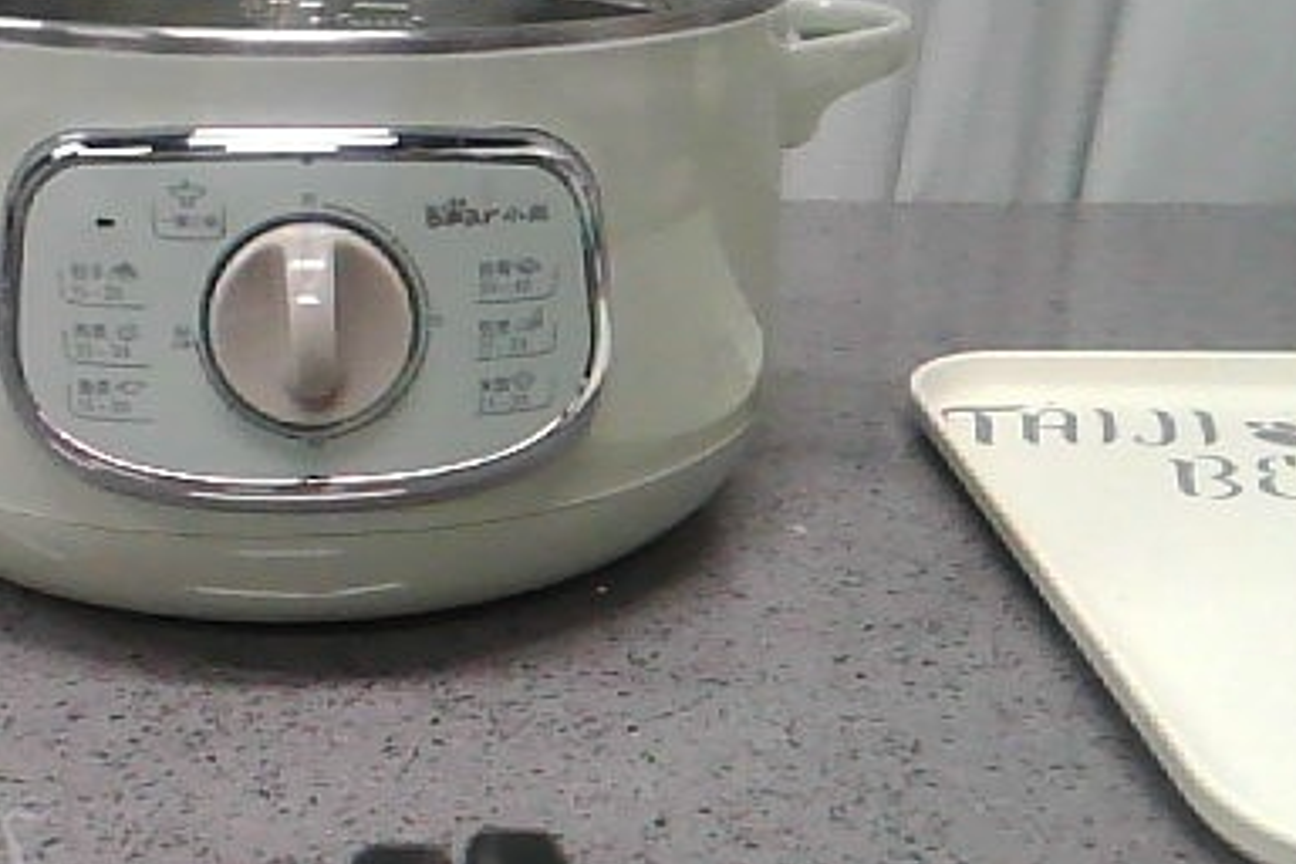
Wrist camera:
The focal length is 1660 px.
Is the breadth of the round dial smaller than 0.077 m? Yes or no?
yes
